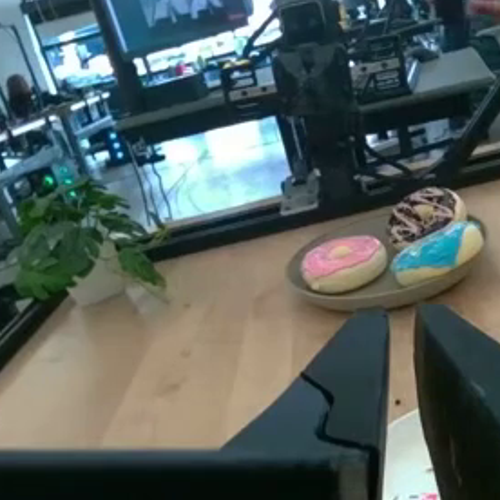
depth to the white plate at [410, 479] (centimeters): 32
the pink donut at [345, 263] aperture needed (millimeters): 76
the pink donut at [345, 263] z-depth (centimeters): 53
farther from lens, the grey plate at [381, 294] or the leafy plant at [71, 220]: leafy plant
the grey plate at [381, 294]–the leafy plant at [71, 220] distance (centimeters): 37
